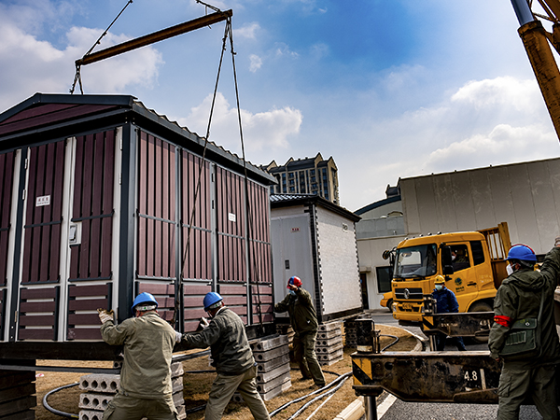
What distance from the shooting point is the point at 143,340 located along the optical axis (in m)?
4.62

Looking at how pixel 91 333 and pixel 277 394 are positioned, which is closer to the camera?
pixel 91 333

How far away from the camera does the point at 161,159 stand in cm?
647

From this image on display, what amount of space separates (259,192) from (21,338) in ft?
18.5

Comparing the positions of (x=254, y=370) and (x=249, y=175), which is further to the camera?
(x=249, y=175)

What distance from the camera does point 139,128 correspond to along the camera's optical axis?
5.99m

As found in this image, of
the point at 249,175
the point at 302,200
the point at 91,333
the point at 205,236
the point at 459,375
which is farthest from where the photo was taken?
the point at 302,200

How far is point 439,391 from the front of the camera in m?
4.15

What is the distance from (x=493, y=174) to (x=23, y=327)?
24127mm

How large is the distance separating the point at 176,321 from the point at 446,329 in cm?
505

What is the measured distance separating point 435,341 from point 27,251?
27.9ft

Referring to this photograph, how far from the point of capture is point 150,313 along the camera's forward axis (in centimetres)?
496

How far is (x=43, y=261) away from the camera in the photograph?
5.98 metres

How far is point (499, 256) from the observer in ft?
47.0

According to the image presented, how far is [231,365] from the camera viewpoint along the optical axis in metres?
5.59

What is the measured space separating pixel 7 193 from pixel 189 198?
287cm

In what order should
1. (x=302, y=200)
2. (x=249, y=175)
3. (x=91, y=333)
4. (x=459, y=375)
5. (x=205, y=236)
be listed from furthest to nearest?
(x=302, y=200) → (x=249, y=175) → (x=205, y=236) → (x=91, y=333) → (x=459, y=375)

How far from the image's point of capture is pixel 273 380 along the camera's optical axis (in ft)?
26.0

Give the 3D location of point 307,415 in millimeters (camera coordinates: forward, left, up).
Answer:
(6482, -411, -3144)

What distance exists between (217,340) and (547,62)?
6734mm

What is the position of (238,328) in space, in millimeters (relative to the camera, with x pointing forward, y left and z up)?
(5857, 586, -1648)

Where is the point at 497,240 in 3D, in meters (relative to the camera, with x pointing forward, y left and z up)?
(15.42, -7.66, -1.07)
